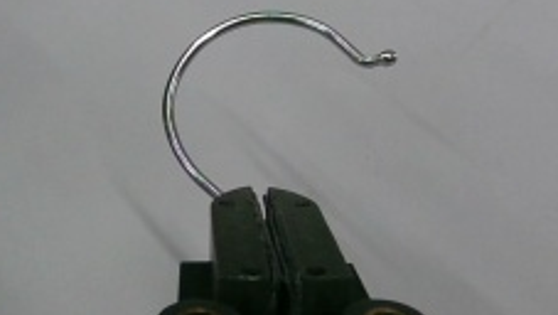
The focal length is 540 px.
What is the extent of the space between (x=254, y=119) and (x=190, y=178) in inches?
1.19

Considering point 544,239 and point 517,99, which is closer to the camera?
point 544,239

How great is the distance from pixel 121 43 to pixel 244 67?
0.046 m

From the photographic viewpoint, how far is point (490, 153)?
0.553 feet

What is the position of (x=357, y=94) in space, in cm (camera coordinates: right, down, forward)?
(2.5, -2.0, 18.0)

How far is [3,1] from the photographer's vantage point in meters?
0.199

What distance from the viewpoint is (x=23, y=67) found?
181 millimetres

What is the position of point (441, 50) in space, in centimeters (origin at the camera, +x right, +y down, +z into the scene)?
(5.4, -3.6, 19.2)

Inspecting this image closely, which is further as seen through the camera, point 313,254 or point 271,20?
point 271,20

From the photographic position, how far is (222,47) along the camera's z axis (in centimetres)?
18.9

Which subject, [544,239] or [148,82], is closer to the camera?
[544,239]

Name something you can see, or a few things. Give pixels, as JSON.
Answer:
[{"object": "wire hook", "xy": [170, 102]}]

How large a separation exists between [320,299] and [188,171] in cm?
8.9

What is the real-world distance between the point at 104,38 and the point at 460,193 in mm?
130

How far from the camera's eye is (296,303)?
3.00 inches

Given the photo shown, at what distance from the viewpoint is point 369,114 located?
0.575 feet

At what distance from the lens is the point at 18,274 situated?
0.138 m

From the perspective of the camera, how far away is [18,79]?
0.178m
